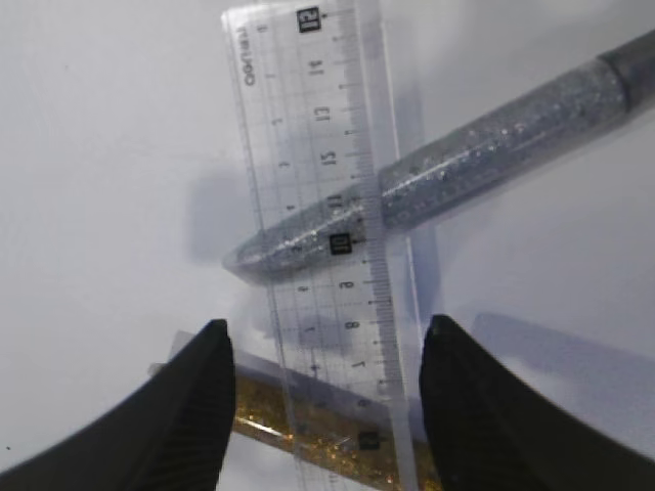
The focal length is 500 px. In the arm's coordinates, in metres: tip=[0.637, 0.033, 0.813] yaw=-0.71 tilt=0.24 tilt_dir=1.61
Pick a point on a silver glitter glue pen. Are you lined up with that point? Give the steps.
Silver glitter glue pen: at (481, 148)
Spot straight below the gripper: (331, 311)
Offset right in the image: about 0.034 m
Offset up in the image: about 0.044 m
Image right, in the arm's axes = (cos(yaw), sin(yaw)) = (cos(-0.71), sin(-0.71)) = (0.758, -0.652)
Image up, in the arm's axes = (-sin(yaw), cos(yaw)) = (0.652, 0.758)
Move = offset right * image right + offset up * image up = 0.034 * (0.758, -0.652) + 0.044 * (0.652, 0.758) = (0.054, 0.011) m
New position = tip + move = (0.637, 0.033) + (0.054, 0.011) = (0.691, 0.044) m
Distance to move = sqrt(0.054^2 + 0.011^2) = 0.055 m
Lined up (within 0.02 m)? 0.055 >= 0.02, so no
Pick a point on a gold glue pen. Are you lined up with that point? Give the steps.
Gold glue pen: at (292, 421)
Spot straight below the gripper: (331, 311)
Offset right in the image: about -0.009 m
Offset up in the image: about -0.026 m
Image right, in the arm's axes = (cos(yaw), sin(yaw)) = (cos(-0.71), sin(-0.71)) = (0.758, -0.652)
Image up, in the arm's axes = (-sin(yaw), cos(yaw)) = (0.652, 0.758)
Move = offset right * image right + offset up * image up = -0.009 * (0.758, -0.652) + (-0.026) * (0.652, 0.758) = (-0.024, -0.014) m
New position = tip + move = (0.637, 0.033) + (-0.024, -0.014) = (0.613, 0.019) m
Distance to move = sqrt((-0.024)^2 + (-0.014)^2) = 0.028 m
Lined up (within 0.02 m)? 0.028 >= 0.02, so no
